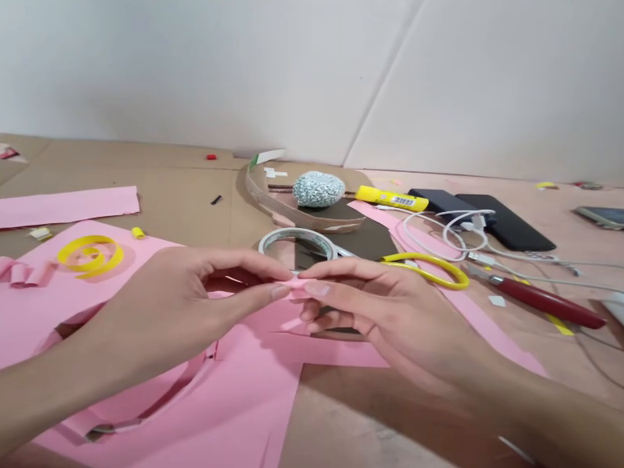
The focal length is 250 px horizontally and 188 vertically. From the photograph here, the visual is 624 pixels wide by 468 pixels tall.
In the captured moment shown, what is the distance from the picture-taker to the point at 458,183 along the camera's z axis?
625 millimetres

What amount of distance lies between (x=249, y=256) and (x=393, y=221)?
1.037ft

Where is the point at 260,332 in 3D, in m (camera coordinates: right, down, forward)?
(-0.047, 0.117, 0.218)

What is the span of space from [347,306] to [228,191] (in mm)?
297

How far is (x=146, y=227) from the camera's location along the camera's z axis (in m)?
0.283

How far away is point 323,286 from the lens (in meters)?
0.187

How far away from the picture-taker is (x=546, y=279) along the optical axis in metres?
0.402

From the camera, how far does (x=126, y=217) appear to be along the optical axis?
287mm

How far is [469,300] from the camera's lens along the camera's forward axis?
32.5cm

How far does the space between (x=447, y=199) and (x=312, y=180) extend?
25.4 centimetres

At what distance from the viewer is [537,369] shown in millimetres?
270

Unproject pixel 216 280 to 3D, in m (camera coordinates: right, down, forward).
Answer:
(-0.079, 0.050, 0.195)

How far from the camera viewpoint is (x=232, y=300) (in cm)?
14.8

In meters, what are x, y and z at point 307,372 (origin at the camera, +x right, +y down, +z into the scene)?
(-0.005, 0.152, 0.205)

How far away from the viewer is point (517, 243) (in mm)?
447

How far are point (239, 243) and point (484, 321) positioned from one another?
29.5cm
